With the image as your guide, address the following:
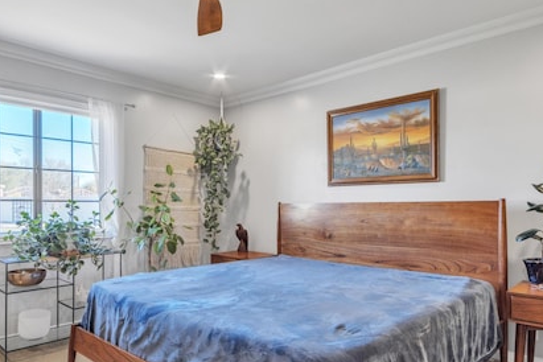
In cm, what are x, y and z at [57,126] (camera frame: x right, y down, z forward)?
(-211, -53, 386)

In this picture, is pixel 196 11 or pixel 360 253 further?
pixel 360 253

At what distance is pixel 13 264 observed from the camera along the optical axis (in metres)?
3.43

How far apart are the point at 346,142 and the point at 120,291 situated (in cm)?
264

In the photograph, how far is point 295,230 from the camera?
14.3 feet

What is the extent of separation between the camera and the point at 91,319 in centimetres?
259

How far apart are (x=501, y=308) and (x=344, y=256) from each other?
133cm

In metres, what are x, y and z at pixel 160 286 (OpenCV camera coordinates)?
(-0.75, 0.71, 2.62)

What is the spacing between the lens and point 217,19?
232 centimetres

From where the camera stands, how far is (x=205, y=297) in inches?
93.0

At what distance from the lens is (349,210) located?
395 cm

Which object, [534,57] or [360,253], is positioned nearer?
[534,57]

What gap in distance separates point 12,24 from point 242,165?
2.84 m

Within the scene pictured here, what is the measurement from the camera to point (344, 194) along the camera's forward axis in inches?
165

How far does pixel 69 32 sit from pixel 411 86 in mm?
2973

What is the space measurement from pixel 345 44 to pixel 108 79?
2.40 m

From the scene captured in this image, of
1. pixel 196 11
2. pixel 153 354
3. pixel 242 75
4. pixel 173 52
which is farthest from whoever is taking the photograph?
pixel 242 75

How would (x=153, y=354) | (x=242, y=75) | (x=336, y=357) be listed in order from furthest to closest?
1. (x=242, y=75)
2. (x=153, y=354)
3. (x=336, y=357)

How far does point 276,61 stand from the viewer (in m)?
4.07

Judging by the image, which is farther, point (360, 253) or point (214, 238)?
point (214, 238)

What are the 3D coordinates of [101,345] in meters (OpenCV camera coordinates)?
(-1.08, 1.04, 2.42)

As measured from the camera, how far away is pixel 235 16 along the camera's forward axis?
122 inches

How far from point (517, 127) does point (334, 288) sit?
75.4 inches
